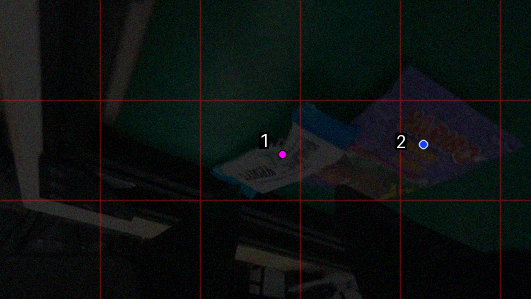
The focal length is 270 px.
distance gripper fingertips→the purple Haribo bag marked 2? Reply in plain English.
The Euclidean distance from the gripper fingertips to the purple Haribo bag marked 2 is 70 millimeters.
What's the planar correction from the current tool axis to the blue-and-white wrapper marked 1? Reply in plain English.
To point right at the blue-and-white wrapper marked 1, I need to shift 3 millimeters to the left and 8 millimeters up.
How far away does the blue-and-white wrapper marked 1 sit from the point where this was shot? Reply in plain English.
From where the picture was taken, the blue-and-white wrapper marked 1 is about 135 millimeters away.
